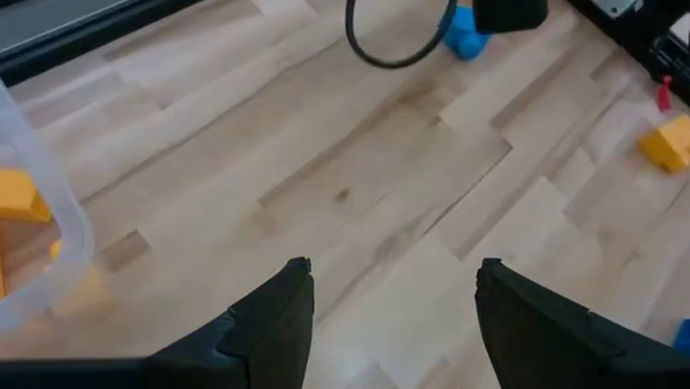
Input: please estimate depth for the spot at (416, 347)
Report lengths in mm.
Output: 354
Input: Need the closer of the spot at (232, 20) and the spot at (309, 196) to the camera.
Output: spot at (309, 196)
Input: Do you think the spot at (243, 52) or the spot at (620, 26) is closer to the camera?
Output: spot at (243, 52)
